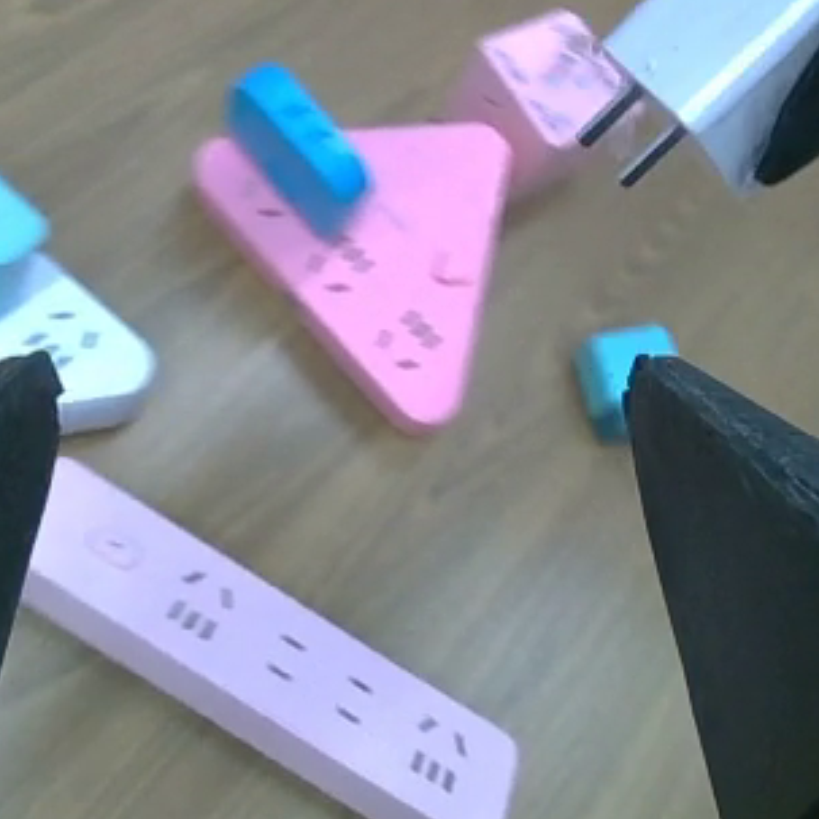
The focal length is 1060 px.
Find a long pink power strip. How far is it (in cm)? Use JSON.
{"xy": [120, 577], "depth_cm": 35.9}
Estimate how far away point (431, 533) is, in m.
0.432
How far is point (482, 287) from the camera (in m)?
0.487
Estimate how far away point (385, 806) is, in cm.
35.7
